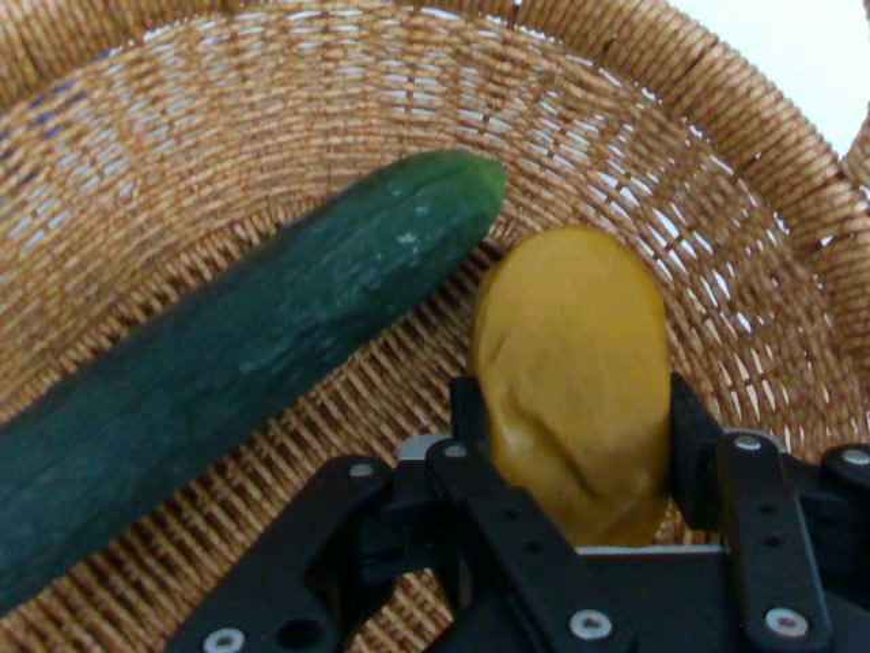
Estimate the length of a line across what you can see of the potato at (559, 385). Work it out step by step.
True size ≈ 4.2 cm
Opposite edges: (480, 385), (669, 385)
Size in the image = 669 - 480 = 189 px
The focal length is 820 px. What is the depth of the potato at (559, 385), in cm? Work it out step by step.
Distance = focal length * true size / size in the image = 820 * 4.2 / 189 = 18.2 cm
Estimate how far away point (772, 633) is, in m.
0.091
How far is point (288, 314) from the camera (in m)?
0.207
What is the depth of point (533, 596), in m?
0.098
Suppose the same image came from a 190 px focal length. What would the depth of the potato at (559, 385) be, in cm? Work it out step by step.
Distance = focal length * true size / size in the image = 190 * 4.2 / 189 = 4.2 cm
